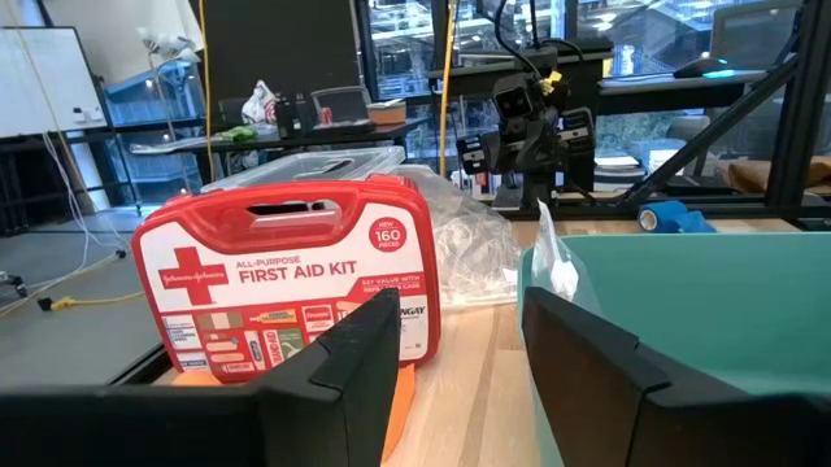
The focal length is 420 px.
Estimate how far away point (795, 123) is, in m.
0.598
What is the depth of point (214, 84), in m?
3.680
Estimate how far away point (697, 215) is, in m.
0.599
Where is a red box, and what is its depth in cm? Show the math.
Position in the image: (257, 274)
Opposite edges: (146, 294), (435, 264)
Apparent span = √((435 - 146)² + (294 - 264)²) = 291 px
Actual span ≈ 24.9 cm
Distance from the camera = focal length · actual span / apparent span = 420 · 24.9 / 291 = 35.9 cm
